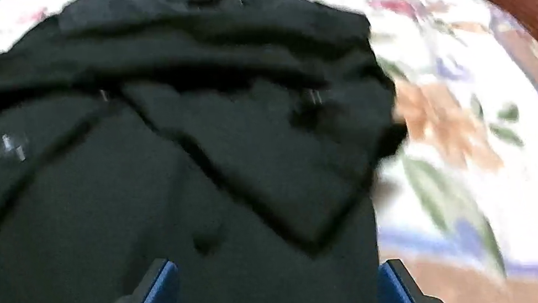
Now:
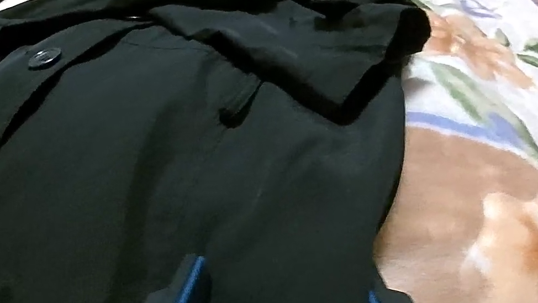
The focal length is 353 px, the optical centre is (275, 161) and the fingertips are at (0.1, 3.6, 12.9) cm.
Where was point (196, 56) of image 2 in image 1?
[170, 163]
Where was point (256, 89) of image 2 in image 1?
[230, 212]
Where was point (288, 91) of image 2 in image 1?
[262, 216]
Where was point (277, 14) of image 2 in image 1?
[251, 98]
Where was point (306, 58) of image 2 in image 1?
[280, 179]
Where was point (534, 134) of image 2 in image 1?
[498, 234]
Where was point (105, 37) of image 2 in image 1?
[76, 126]
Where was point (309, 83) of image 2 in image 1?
[284, 214]
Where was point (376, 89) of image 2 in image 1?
[348, 211]
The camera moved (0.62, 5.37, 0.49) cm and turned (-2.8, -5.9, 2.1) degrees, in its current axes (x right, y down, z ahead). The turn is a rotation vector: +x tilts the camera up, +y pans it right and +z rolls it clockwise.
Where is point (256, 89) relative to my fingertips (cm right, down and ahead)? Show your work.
Match in image 1: (230, 212)
Lens distortion: small
With the camera's turn undone = (230, 212) rotated by (2.8, 5.9, -2.1) degrees = (268, 195)
Disparity in y = 195 - 89 = 106 px
Pixels from centre = 195 - 161 = 34 px
Depth = (focal length × move down - pixels from centre × move ahead) / disparity = (353 × 5.37 - 34 × 0.49) / 106 = (1895.61 - 16.66) / 106 = 1878.95 / 106 = 17.7 cm
Right of the camera = (x - centre x) × depth / focal length = (256 - 275) × 17.7 / 353 = -1.0 cm
Down from the camera = (y - centre y) × depth / focal length = (89 - 161) × 17.7 / 353 = -3.6 cm
From the fingertips = (right, down, depth) - fingertips = (-1.0, -3.6, 17.7) - (0.1, 3.6, 12.9) = (-1.1, -7.2, 4.8) cm
Between the fingers? no
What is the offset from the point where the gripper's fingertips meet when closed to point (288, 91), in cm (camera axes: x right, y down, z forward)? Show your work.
Match in image 1: (262, 216)
Lens distortion: small
With the camera's turn undone = (262, 216) rotated by (2.8, 5.9, -2.1) degrees = (300, 198)
Disparity in y = 198 - 91 = 107 px
Pixels from centre = 198 - 161 = 37 px
Depth = (focal length × move down - pixels from centre × move ahead) / disparity = (353 × 5.37 - 37 × 0.49) / 107 = (1895.61 - 18.13) / 107 = 1877.48 / 107 = 17.5 cm
Right of the camera = (x - centre x) × depth / focal length = (288 - 275) × 17.5 / 353 = 0.6 cm
Down from the camera = (y - centre y) × depth / focal length = (91 - 161) × 17.5 / 353 = -3.5 cm
From the fingertips = (right, down, depth) - fingertips = (0.6, -3.5, 17.5) - (0.1, 3.6, 12.9) = (0.5, -7.1, 4.6) cm
Between the fingers? no
